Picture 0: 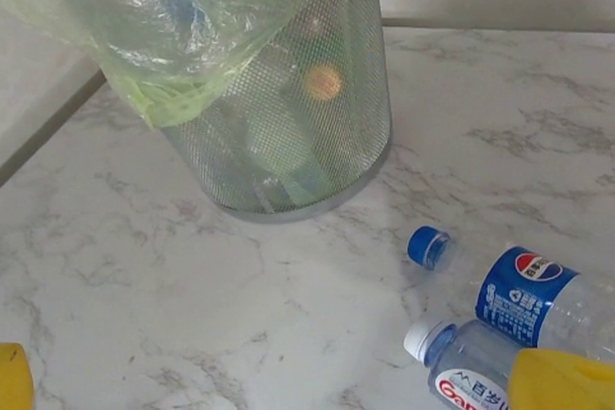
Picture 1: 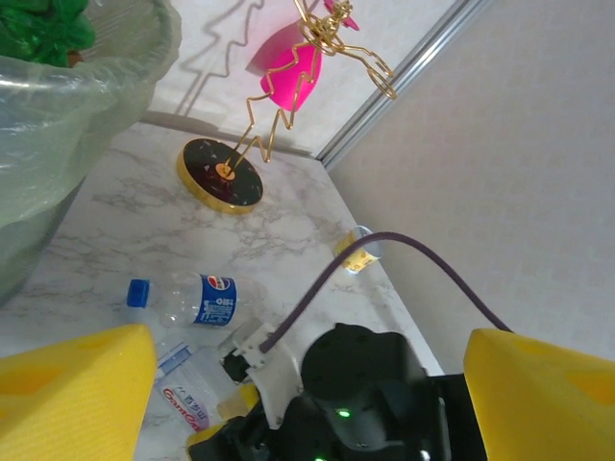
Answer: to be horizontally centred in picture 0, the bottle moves left.
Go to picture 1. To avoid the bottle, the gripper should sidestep right.
